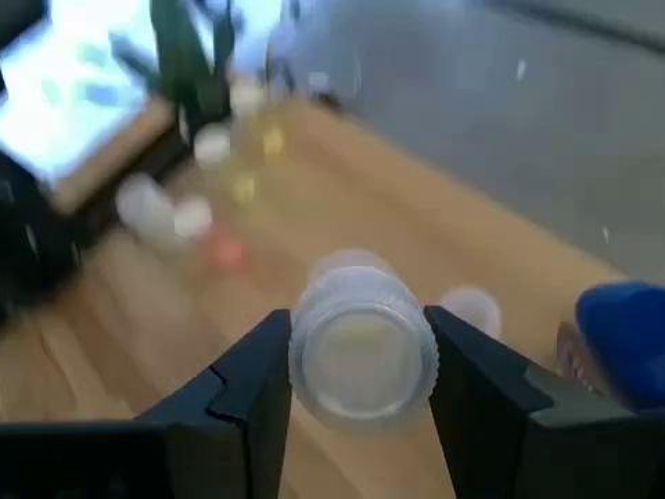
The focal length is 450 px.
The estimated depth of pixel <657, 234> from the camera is 1268 mm.
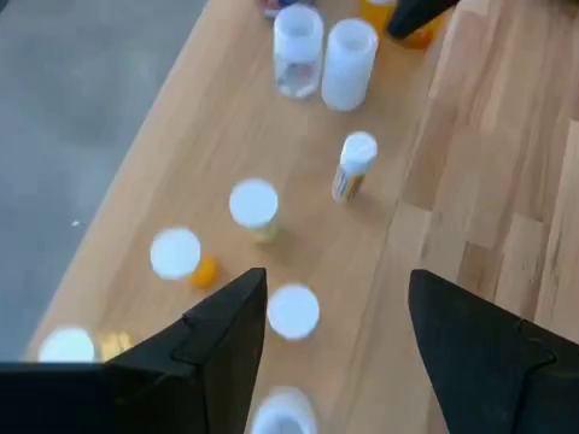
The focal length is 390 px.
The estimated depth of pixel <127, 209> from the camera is 279 mm.
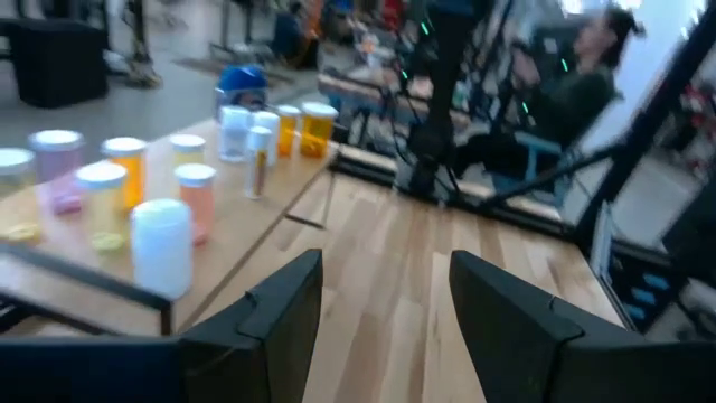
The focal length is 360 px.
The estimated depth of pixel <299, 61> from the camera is 4737 mm.
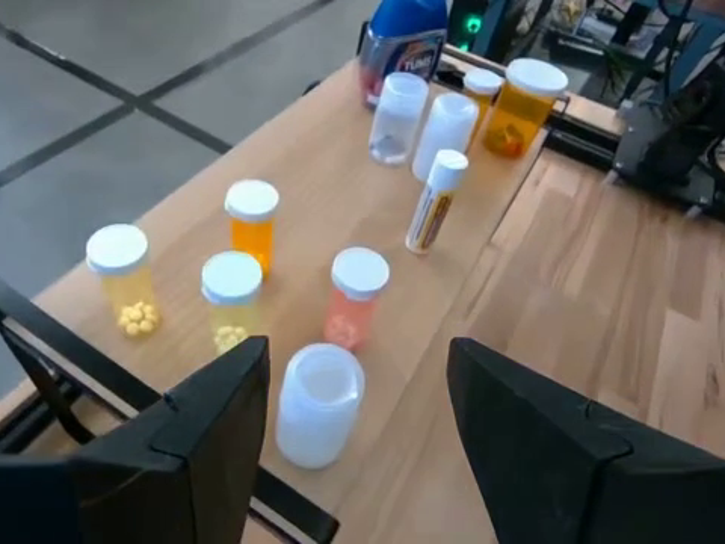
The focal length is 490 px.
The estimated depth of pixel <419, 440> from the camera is 398 mm.
